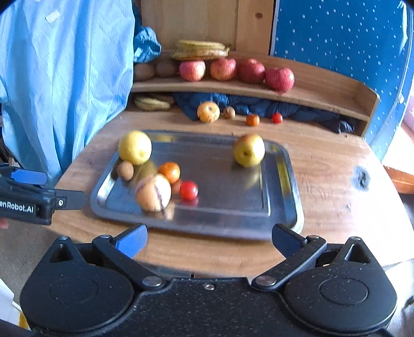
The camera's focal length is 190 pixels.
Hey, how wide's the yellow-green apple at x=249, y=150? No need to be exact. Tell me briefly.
Around 5 cm across.
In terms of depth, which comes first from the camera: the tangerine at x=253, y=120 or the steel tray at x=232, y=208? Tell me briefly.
I'd say the steel tray.
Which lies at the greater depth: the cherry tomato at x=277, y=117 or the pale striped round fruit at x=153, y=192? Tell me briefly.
I think the cherry tomato.
